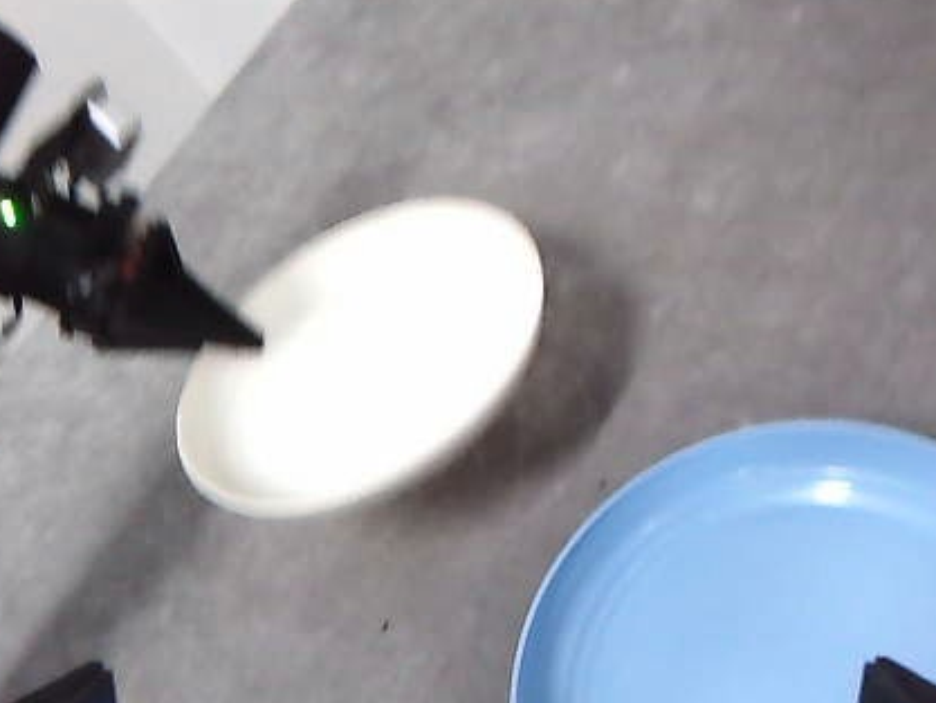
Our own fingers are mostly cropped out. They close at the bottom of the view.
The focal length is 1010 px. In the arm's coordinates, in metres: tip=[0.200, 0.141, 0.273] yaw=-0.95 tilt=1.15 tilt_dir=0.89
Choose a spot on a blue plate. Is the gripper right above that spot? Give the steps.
Blue plate: pixel (806, 690)
Going straight down, the gripper lands: below the picture
Gap right in the picture ≈ -0.011 m
Gap up in the picture ≈ 0.109 m
Picture right, in the arm's axes = (cos(yaw), sin(yaw)) = (cos(-0.95), sin(-0.95)) = (0.582, -0.813)
Picture up, in the arm's axes = (-sin(yaw), cos(yaw)) = (0.813, 0.582)
Move = gap right * picture right + gap up * picture up = -0.011 * (0.582, -0.813) + 0.109 * (0.813, 0.582) = (0.082, 0.072) m
Target = tip + move = (0.200, 0.141) + (0.082, 0.072) = (0.282, 0.213) m
Distance to move = sqrt(0.082^2 + 0.072^2) = 0.109 m
Lined up (within 0.02 m)? 0.109 >= 0.02, so no
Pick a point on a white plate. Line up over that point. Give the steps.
White plate: pixel (369, 353)
Going straight down, the gripper lands: below the picture
Gap right in the picture ≈ -0.186 m
Gap up in the picture ≈ 0.325 m
Picture right, in the arm's axes = (cos(yaw), sin(yaw)) = (cos(-0.95), sin(-0.95)) = (0.582, -0.813)
Picture up, in the arm's axes = (-sin(yaw), cos(yaw)) = (0.813, 0.582)
Move = gap right * picture right + gap up * picture up = -0.186 * (0.582, -0.813) + 0.325 * (0.813, 0.582) = (0.156, 0.340) m
Target = tip + move = (0.200, 0.141) + (0.156, 0.340) = (0.356, 0.481) m
Distance to move = sqrt(0.156^2 + 0.340^2) = 0.374 m
Lined up already (within 0.02 m)? 0.374 >= 0.02, so no
